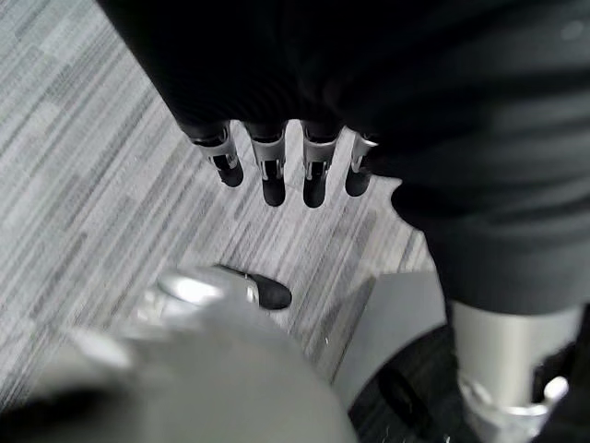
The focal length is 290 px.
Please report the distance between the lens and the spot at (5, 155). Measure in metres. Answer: 0.479 m
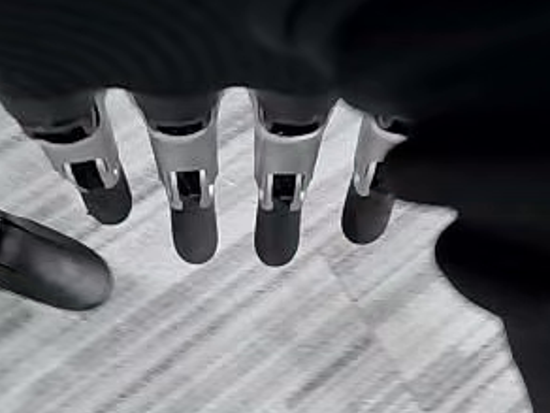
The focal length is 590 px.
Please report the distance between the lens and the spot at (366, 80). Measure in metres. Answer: 0.070 m
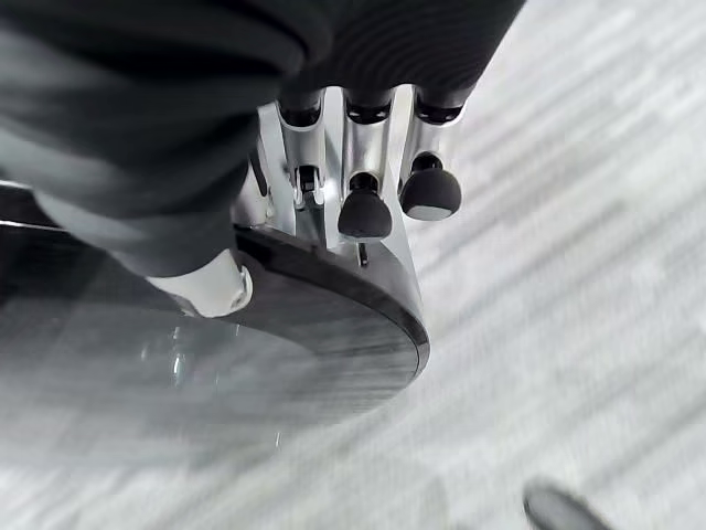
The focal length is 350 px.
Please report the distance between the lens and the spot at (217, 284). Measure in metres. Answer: 0.093 m
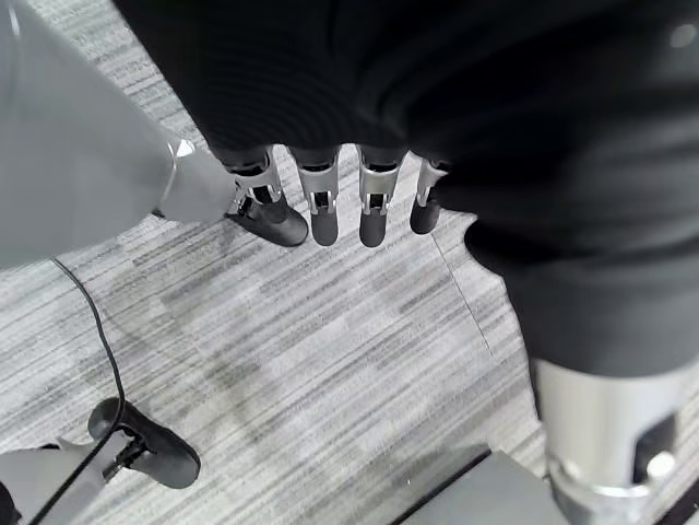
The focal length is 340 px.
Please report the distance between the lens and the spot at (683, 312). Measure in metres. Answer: 0.057 m
